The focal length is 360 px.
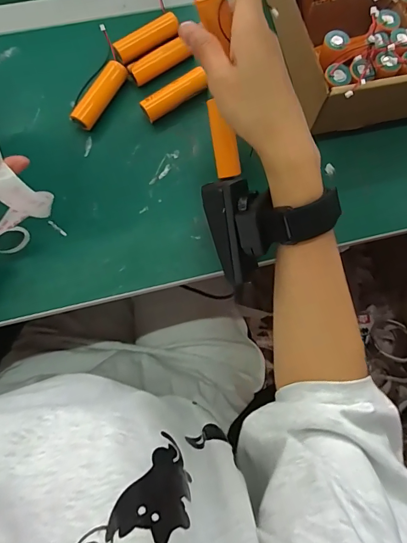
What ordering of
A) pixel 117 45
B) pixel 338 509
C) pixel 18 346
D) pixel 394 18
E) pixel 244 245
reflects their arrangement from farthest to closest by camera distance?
pixel 18 346 → pixel 117 45 → pixel 394 18 → pixel 244 245 → pixel 338 509

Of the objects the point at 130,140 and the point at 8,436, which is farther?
the point at 130,140

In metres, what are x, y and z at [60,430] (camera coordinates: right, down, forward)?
(-0.084, 0.090, 0.246)

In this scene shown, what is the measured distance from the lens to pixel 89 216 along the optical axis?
33.9 centimetres

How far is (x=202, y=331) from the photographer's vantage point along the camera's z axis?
48.8 centimetres

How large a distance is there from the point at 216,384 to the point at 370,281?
547 millimetres

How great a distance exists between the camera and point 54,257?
13.11 inches

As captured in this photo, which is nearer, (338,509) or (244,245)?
(338,509)

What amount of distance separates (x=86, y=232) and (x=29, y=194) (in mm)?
85

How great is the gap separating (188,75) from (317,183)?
0.20 metres

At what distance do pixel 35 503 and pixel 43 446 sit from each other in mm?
32

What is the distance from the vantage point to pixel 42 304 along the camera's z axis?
32.7cm

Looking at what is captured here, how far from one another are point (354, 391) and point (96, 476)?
163mm

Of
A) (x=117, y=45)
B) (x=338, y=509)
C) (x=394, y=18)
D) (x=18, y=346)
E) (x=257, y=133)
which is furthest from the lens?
(x=18, y=346)

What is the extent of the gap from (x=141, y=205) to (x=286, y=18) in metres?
0.32

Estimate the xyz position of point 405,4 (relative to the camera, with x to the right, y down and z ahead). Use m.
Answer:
(0.180, -0.237, 0.274)

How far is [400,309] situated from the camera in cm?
78.3

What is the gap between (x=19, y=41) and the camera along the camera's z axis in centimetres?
36.0

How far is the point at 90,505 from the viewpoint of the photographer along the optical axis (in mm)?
206

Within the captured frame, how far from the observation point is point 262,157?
0.746ft

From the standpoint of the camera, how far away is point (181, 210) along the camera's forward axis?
0.34 meters

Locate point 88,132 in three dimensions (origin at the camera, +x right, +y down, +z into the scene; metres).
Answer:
(-0.112, -0.139, 0.345)
